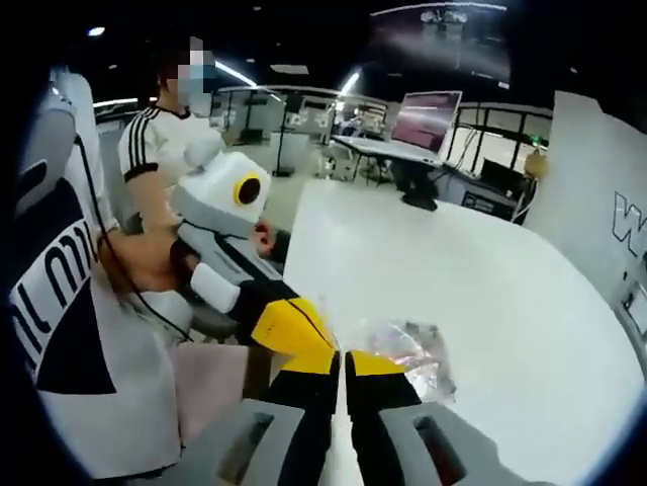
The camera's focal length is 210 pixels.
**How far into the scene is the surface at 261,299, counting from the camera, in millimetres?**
115 mm

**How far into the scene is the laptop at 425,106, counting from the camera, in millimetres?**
557 mm

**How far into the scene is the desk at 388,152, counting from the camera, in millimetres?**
495 mm

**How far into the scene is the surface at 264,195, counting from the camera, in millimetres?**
167 mm

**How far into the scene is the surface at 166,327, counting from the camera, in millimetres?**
233 mm

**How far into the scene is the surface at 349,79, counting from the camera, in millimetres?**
3831 mm

